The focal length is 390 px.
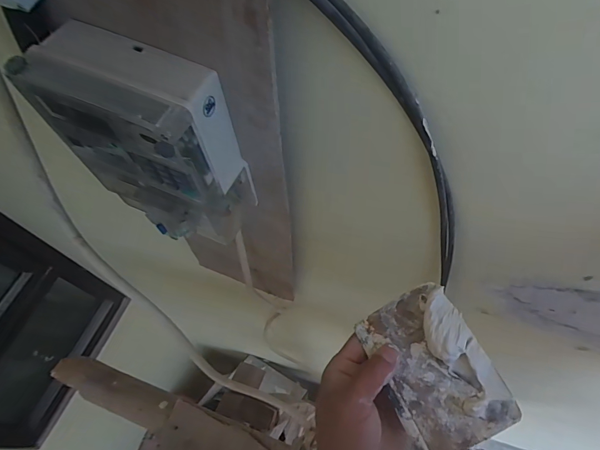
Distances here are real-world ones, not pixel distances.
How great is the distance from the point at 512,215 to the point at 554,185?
4.5 centimetres

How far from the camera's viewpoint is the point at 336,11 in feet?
0.774

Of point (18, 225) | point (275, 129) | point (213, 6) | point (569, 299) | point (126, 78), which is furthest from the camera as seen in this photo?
point (18, 225)

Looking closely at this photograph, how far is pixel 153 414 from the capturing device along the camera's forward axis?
66.4 centimetres

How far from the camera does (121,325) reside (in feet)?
4.212

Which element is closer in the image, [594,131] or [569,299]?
[594,131]

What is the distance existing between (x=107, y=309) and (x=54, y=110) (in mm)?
1206

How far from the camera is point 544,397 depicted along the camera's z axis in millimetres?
1081

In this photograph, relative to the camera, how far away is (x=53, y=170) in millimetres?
415

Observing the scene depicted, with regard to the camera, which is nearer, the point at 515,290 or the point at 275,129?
the point at 275,129

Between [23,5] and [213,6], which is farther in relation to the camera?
[23,5]

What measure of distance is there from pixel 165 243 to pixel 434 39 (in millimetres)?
535

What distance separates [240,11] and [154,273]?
543mm

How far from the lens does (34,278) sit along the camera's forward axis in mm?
1139

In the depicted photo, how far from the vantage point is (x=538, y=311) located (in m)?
0.465

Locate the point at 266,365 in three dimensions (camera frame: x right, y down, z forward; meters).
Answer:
(-0.124, 0.568, 1.606)

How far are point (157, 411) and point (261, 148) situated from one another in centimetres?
51.0

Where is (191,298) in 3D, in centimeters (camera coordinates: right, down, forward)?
(-21.0, 14.7, 82.0)

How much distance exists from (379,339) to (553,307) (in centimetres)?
28.2

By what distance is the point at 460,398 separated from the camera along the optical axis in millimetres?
273

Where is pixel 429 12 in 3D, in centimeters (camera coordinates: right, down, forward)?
(9.7, -15.7, 28.4)

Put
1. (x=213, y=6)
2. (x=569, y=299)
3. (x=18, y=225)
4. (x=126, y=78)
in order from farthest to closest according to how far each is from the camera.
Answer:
(x=18, y=225) → (x=569, y=299) → (x=126, y=78) → (x=213, y=6)

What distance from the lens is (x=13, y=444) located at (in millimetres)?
1162
